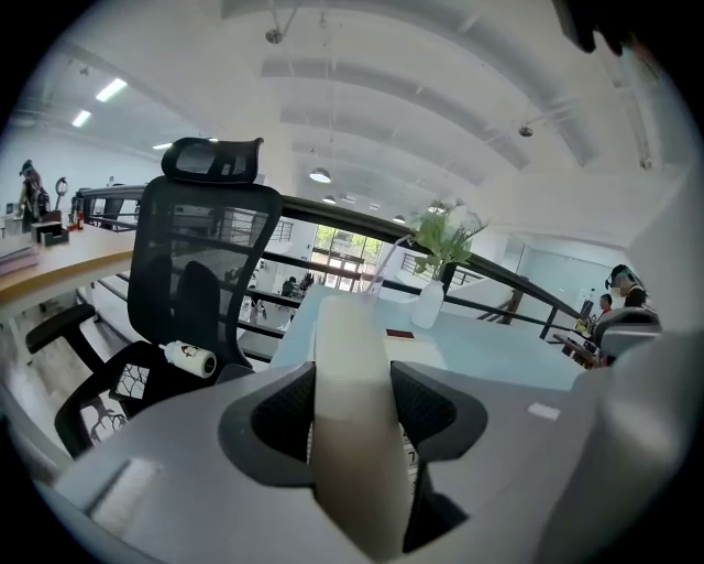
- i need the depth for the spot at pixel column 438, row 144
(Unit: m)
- It's about 2.748 m away.
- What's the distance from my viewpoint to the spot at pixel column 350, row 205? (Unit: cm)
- The camera is 650.5 cm from the spot at pixel column 350, row 205.
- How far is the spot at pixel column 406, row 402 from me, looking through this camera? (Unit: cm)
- Its depth is about 8.7 cm.
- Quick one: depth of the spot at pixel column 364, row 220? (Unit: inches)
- Roughly 22.1 in.
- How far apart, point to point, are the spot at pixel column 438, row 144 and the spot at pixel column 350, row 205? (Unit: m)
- Approximately 4.219 m.
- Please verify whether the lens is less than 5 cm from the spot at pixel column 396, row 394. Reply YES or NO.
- NO.
